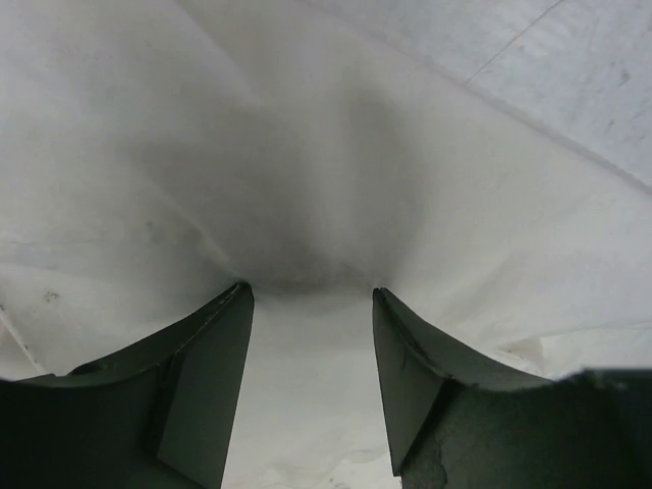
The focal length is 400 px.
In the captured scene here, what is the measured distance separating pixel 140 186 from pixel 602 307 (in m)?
0.231

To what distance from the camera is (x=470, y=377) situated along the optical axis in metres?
0.069

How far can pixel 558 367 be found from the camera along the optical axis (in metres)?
0.243

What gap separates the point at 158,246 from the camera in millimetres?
132

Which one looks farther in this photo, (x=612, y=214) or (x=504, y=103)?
(x=612, y=214)

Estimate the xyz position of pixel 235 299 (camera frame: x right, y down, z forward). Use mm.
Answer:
(-28, 16, 127)

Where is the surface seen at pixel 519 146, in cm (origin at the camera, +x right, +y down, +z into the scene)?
(6.8, -3.6, 13.9)

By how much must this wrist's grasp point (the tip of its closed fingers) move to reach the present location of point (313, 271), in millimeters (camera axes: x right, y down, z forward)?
(1, -9, 4)

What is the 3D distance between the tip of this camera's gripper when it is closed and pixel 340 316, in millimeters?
28

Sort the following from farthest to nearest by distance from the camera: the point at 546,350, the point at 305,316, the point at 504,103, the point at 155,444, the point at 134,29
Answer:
the point at 546,350 → the point at 305,316 → the point at 504,103 → the point at 134,29 → the point at 155,444

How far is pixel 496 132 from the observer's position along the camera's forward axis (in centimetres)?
13.4

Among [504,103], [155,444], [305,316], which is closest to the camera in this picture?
[155,444]

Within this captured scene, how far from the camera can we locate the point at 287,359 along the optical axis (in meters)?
0.181

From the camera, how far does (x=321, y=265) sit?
152 millimetres

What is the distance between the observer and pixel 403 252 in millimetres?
157

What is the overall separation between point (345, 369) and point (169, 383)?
132 millimetres

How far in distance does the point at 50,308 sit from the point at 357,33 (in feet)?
0.438

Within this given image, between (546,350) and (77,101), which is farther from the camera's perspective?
(546,350)

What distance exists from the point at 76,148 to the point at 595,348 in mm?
281

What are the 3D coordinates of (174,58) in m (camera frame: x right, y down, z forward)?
(-0.038, -0.048, 0.100)

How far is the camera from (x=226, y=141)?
11.6 centimetres

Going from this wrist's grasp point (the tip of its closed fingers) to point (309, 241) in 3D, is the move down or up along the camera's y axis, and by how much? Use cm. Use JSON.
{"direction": "up", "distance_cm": 2.0}

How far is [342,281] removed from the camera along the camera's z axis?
160 millimetres

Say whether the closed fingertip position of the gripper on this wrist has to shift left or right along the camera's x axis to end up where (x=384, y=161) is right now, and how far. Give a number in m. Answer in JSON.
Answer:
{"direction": "right", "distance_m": 0.025}

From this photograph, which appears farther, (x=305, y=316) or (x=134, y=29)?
(x=305, y=316)

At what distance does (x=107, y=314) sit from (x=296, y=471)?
0.556 feet
